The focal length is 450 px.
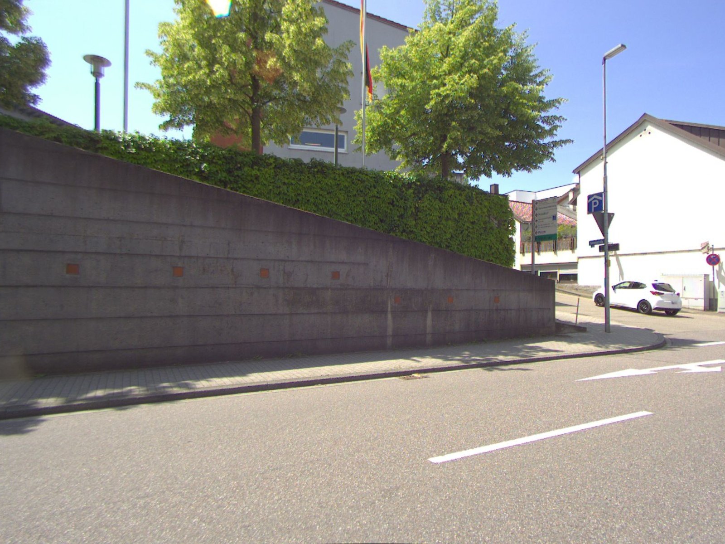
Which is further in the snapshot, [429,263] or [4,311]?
[429,263]

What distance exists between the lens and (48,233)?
6.95m

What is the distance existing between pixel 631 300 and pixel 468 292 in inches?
517

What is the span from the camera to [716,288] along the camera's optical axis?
21.7 metres

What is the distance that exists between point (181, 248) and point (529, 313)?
8.84m

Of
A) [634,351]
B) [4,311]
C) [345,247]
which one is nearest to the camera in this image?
[4,311]

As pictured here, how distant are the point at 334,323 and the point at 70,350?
4491 millimetres

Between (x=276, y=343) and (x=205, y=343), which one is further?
(x=276, y=343)

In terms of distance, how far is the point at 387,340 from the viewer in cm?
977

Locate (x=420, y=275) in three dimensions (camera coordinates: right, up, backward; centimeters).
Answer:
(134, -8, -1024)

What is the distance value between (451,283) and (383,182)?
338cm

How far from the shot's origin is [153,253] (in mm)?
7631

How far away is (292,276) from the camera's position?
8789mm

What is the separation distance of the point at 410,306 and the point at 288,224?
3.29 m

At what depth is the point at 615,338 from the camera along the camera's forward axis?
447 inches

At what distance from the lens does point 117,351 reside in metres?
7.36

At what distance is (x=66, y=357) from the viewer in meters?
7.02

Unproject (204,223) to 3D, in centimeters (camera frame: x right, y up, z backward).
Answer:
(-278, 83, -796)

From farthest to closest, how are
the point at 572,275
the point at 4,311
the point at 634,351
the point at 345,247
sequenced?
the point at 572,275
the point at 634,351
the point at 345,247
the point at 4,311

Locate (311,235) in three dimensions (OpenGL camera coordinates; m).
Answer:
(-1.01, 0.71, -8.95)

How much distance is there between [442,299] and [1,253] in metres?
8.17

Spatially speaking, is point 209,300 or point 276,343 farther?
point 276,343

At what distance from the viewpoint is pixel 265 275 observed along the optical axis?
28.0 feet
